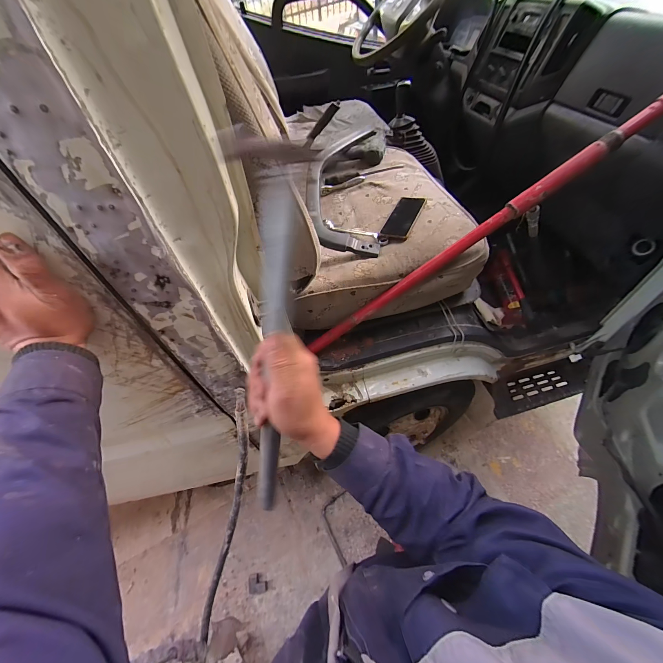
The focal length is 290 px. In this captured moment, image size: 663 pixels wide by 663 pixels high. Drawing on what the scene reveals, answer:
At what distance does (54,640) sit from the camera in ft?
0.583

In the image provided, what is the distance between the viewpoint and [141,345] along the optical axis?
405mm

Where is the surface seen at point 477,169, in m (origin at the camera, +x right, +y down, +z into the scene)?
(0.567, -0.630, 1.128)

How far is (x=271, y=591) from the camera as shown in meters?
1.240

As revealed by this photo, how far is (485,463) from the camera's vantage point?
1.427 metres

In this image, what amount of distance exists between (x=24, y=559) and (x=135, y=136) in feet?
1.142

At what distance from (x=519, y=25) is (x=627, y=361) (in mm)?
1055

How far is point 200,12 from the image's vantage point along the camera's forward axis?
1.005 feet

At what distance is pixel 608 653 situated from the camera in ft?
0.582

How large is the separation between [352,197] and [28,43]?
773 millimetres

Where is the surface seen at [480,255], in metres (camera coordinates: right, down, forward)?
(0.356, -0.181, 0.692)

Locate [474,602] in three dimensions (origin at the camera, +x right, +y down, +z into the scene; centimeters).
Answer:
(12.5, 23.8, 25.4)

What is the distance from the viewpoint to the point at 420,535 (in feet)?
1.098

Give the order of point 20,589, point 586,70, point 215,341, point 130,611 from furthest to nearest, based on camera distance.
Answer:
point 130,611, point 586,70, point 215,341, point 20,589

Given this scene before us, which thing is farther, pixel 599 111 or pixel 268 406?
pixel 599 111

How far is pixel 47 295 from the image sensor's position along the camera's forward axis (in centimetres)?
29.3

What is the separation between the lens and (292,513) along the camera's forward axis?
1.376 metres

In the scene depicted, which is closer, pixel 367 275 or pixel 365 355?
pixel 367 275

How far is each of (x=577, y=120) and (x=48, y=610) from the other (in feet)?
4.090

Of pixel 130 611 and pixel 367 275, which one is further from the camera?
pixel 130 611

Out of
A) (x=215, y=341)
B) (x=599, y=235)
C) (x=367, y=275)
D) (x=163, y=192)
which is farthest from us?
(x=599, y=235)

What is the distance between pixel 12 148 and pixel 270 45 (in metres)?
1.633

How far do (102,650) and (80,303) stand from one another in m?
0.300
